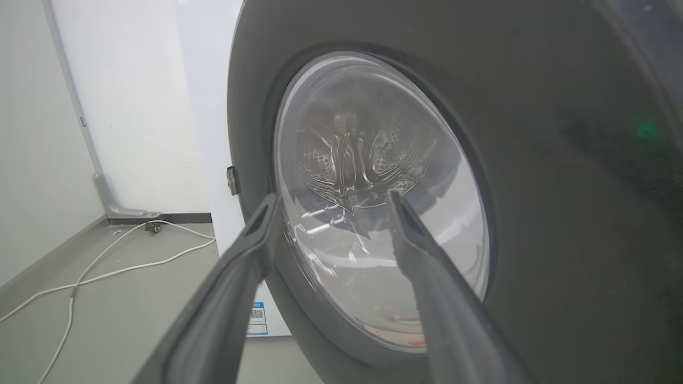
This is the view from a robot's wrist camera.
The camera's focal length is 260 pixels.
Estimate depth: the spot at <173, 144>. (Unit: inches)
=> 40in.
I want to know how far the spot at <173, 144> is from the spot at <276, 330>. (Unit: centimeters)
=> 82cm.
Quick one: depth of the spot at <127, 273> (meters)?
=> 0.88m.
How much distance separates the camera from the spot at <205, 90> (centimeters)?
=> 41cm.
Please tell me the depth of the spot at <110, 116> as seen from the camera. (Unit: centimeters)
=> 96cm.
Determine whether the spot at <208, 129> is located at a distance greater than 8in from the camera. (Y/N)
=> Y.
